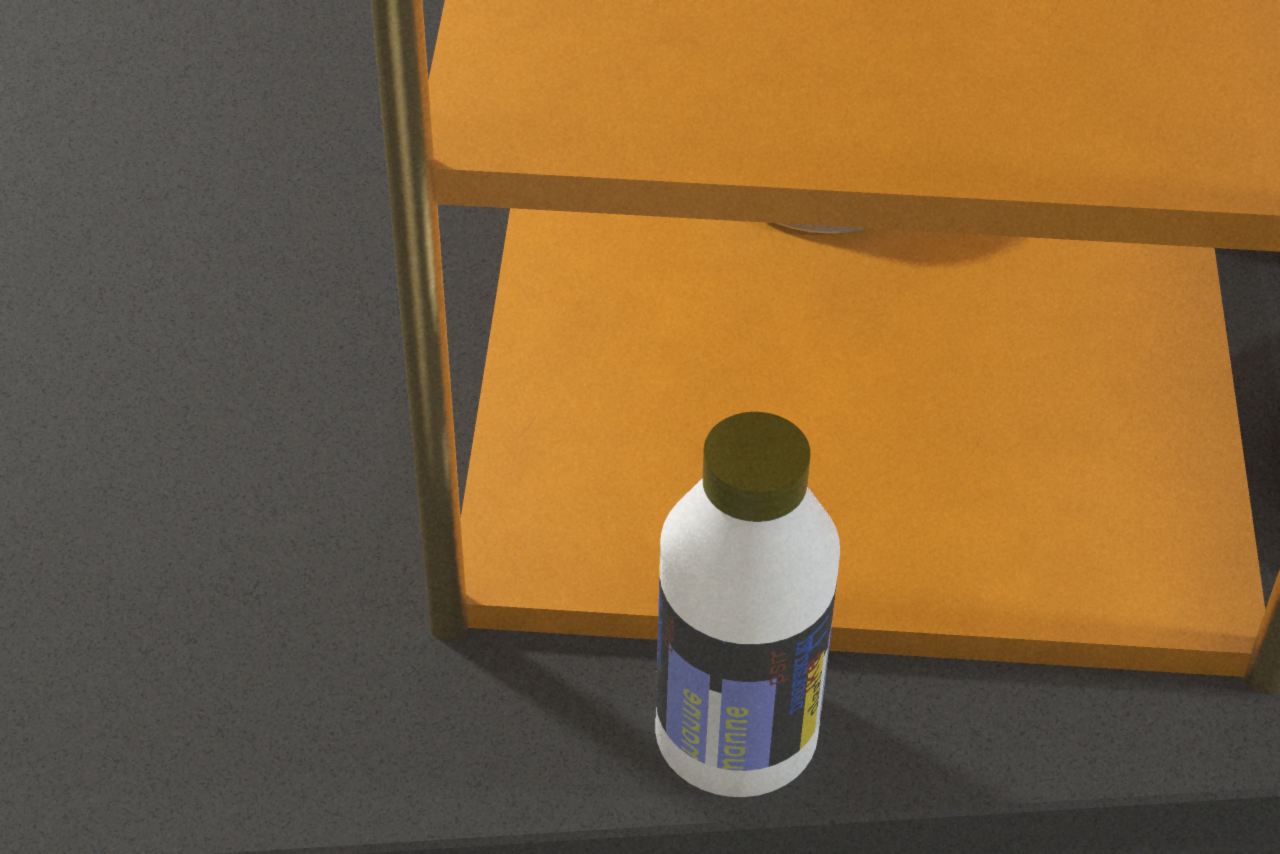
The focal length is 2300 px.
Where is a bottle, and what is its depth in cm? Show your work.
Position in the image: (745, 612)
Endpoints: (659, 600), (833, 608)
Size in the image = √((833 − 659)² + (608 − 600)²) = 174 px
Physical size ≈ 5.1 cm
Depth = focal length × physical size ÷ size in the image = 2300 × 5.1 ÷ 174 = 67.4 cm
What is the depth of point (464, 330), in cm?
86.3
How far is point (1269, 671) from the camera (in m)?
0.746
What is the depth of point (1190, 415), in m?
0.820
